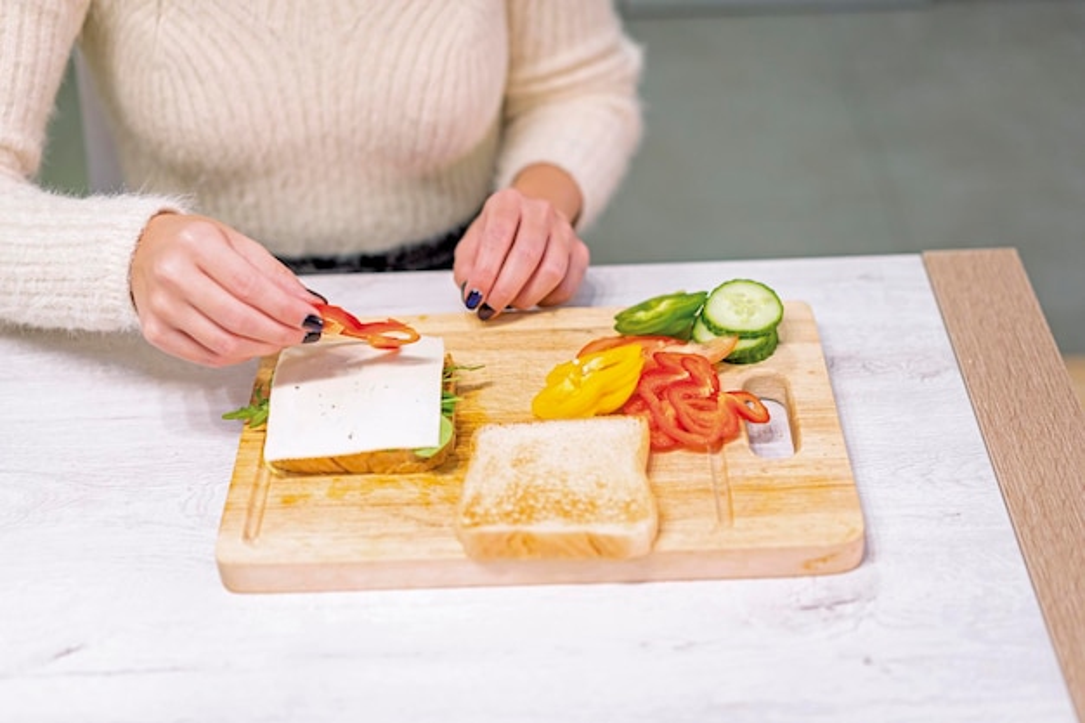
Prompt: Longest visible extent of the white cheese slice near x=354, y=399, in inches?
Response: 3.9 inches

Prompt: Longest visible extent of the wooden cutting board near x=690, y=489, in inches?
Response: 13.4 inches

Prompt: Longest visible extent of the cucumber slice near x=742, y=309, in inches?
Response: 1.9 inches

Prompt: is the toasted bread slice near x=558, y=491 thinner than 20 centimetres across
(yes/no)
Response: yes

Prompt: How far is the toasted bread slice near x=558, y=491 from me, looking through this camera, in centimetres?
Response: 106.1 centimetres

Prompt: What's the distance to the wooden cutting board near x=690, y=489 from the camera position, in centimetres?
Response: 108.0 centimetres

